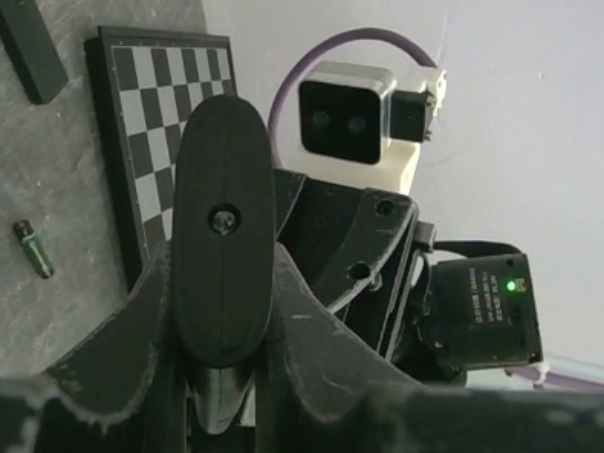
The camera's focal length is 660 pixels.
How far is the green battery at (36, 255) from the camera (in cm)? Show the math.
Real size ~ 4.2 cm
Edge pixels: (19, 222), (48, 278)
Size in the image = sqrt((48 - 19)**2 + (278 - 222)**2) = 63 px
Depth = focal length * real size / size in the image = 660 * 4.2 / 63 = 44.0 cm
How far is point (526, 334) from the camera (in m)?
0.32
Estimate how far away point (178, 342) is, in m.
0.09
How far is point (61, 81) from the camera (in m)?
0.47
